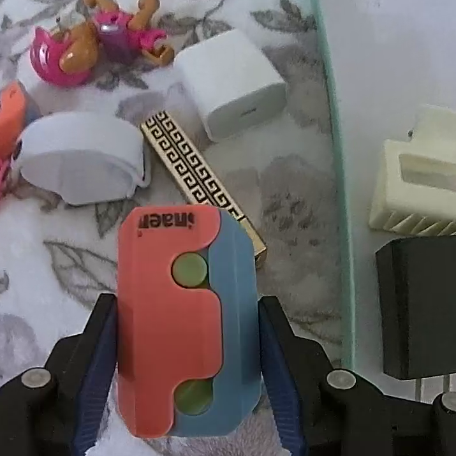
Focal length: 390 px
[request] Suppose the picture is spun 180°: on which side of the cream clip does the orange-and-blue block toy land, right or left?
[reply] right
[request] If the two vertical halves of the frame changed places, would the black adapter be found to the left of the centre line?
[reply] yes
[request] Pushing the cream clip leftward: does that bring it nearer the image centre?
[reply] yes
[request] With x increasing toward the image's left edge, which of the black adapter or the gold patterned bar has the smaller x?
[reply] the black adapter
